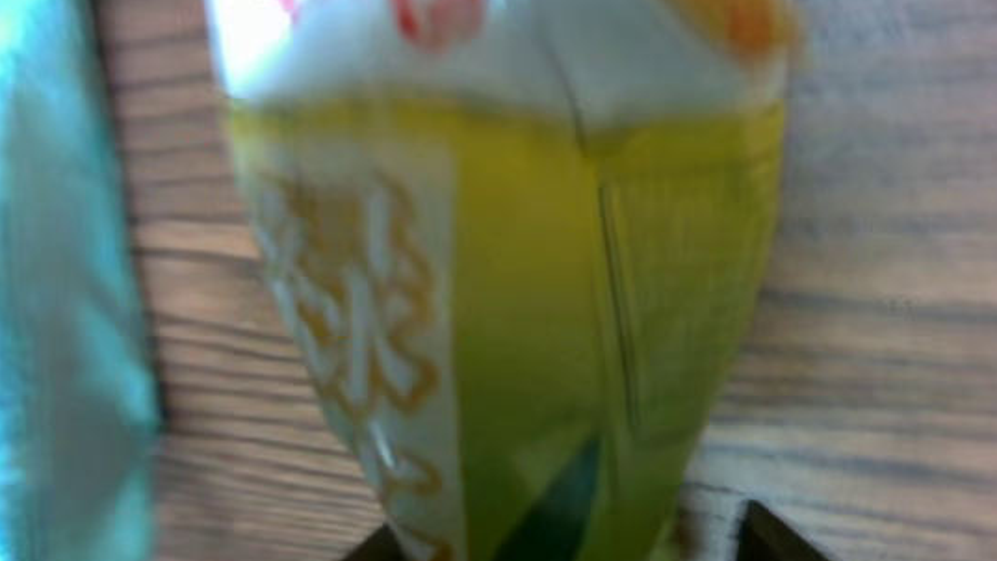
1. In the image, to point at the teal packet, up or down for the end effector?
up
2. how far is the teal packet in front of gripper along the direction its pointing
2.3 centimeters
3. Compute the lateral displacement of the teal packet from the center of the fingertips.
left by 9.6 centimeters
